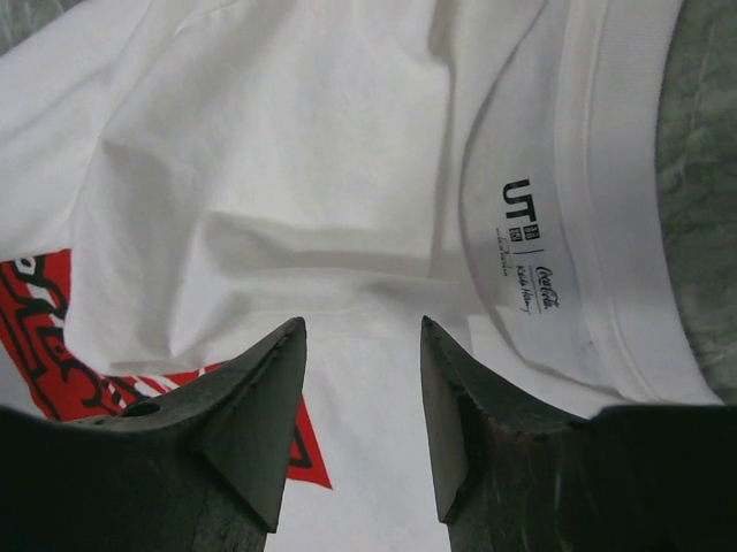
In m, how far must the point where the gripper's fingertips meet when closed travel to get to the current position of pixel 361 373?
0.070

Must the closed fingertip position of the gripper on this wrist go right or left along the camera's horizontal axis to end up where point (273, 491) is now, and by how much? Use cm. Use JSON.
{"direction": "left", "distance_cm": 2.0}

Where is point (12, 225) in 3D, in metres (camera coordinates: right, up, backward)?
(-0.225, 0.029, -0.275)

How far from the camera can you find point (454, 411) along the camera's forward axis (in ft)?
0.270

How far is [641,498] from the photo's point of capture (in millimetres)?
31

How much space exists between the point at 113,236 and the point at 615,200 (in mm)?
201

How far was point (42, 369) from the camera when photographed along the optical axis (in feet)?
1.060

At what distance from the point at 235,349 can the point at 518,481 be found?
0.703 ft

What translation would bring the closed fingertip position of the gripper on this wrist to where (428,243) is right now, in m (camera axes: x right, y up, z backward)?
(0.026, 0.031, -0.032)

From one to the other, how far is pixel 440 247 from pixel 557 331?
0.056 meters

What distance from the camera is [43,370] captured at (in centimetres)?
32.3

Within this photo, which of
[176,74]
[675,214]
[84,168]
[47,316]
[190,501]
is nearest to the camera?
[190,501]

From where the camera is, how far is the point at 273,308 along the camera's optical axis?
206mm

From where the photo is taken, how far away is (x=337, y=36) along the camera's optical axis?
16.6cm

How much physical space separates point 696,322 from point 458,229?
0.290 feet

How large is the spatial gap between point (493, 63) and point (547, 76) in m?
0.018

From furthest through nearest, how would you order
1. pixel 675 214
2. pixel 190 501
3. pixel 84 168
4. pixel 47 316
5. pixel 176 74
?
pixel 47 316
pixel 84 168
pixel 176 74
pixel 675 214
pixel 190 501

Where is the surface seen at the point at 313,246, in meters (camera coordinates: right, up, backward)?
(-0.028, 0.012, -0.201)

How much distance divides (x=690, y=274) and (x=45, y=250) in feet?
1.087

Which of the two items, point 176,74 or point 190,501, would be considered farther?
point 176,74

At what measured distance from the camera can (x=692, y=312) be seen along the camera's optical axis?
0.508 ft

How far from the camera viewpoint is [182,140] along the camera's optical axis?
19.6 centimetres

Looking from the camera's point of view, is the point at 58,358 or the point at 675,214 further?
the point at 58,358

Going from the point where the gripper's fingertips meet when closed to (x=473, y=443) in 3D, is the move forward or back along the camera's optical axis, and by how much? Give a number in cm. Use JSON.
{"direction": "back", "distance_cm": 8.2}

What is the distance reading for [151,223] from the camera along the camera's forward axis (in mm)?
205

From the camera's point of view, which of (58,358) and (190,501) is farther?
(58,358)

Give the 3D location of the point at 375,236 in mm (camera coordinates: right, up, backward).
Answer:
(-1, 16, -189)
